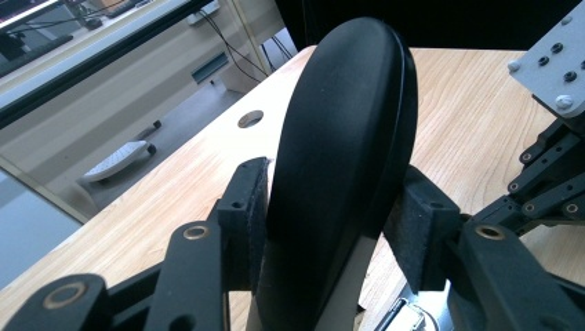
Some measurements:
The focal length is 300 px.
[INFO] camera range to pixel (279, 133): 0.459m
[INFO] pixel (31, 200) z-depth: 1.147m
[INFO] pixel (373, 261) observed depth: 0.264m
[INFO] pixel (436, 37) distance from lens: 1.110m
